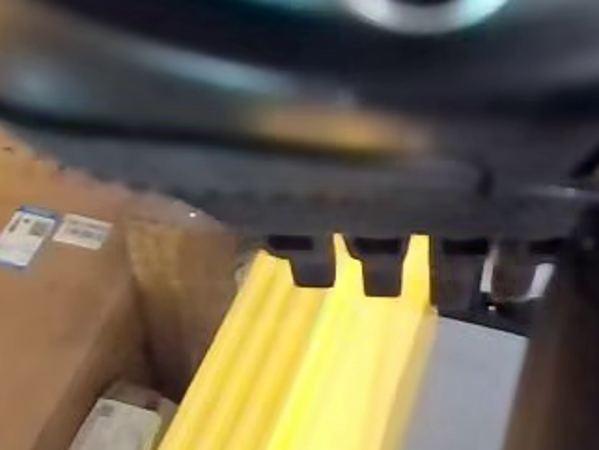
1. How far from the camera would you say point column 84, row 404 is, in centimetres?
about 46.0 cm
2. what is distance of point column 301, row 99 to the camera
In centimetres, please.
about 5.2 cm
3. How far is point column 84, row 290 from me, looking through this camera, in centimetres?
about 51.7 cm
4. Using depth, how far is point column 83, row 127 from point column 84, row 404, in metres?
about 0.451 m
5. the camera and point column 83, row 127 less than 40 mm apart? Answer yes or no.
no
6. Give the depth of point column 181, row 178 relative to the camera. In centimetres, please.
about 6.4 cm
